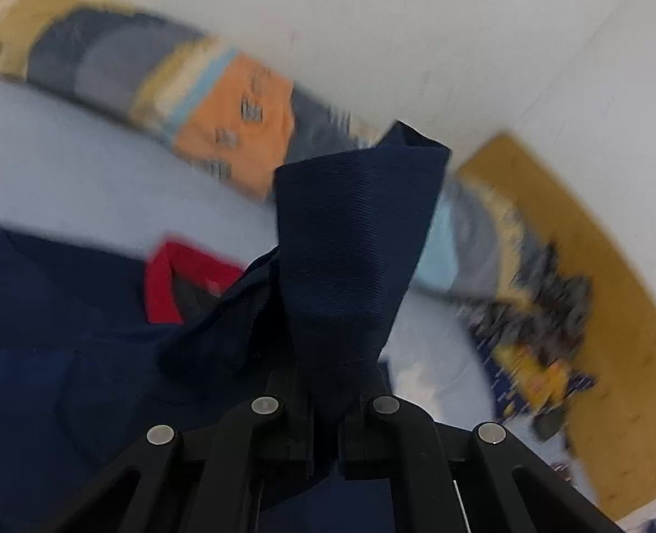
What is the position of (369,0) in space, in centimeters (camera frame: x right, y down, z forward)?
(12.1, -76.5, 74.9)

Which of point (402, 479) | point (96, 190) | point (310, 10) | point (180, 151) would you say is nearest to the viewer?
point (402, 479)

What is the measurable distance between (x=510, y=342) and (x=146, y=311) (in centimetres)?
67.8

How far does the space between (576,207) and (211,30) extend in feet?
3.99

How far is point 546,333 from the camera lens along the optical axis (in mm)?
644

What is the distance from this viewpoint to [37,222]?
259 millimetres

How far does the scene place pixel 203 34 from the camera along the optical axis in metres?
0.68

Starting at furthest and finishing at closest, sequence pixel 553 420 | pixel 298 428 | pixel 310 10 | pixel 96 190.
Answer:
pixel 310 10 → pixel 553 420 → pixel 96 190 → pixel 298 428

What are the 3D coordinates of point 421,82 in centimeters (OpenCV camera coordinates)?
(31.2, -61.0, 97.6)

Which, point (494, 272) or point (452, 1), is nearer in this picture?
point (494, 272)

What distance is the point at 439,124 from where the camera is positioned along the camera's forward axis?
3.650ft

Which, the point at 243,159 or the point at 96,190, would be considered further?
the point at 243,159

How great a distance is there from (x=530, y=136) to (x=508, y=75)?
0.837ft

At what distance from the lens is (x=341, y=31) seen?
2.680ft

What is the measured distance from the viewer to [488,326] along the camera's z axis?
0.68m

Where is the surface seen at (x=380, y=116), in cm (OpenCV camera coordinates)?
(18.1, -50.8, 106.0)

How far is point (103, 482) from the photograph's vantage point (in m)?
0.05

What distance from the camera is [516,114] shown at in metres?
1.11

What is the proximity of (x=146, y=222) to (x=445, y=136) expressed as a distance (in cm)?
111.9

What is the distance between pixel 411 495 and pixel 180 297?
1.033 feet

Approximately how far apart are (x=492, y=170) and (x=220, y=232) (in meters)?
1.10

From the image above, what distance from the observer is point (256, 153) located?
48.7 cm
